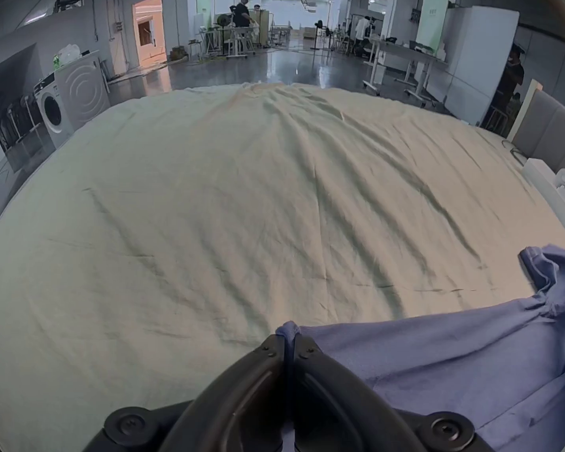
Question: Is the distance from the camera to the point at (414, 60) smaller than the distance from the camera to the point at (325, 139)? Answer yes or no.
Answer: No

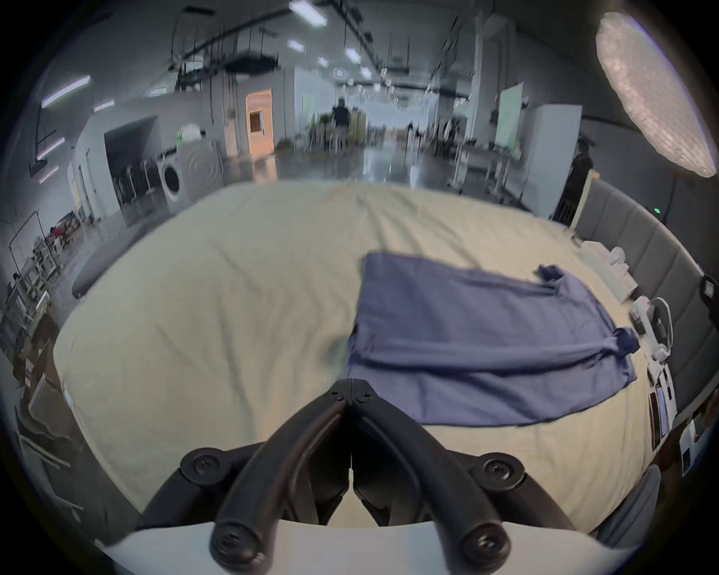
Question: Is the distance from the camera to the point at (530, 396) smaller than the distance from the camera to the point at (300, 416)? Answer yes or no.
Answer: No

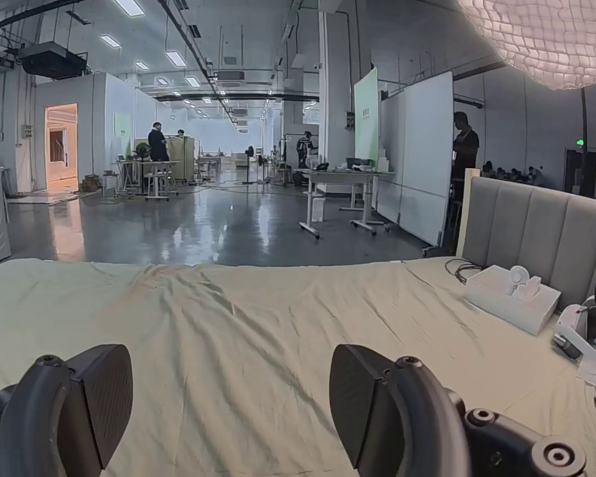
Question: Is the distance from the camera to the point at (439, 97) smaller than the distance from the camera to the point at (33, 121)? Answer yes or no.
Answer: Yes

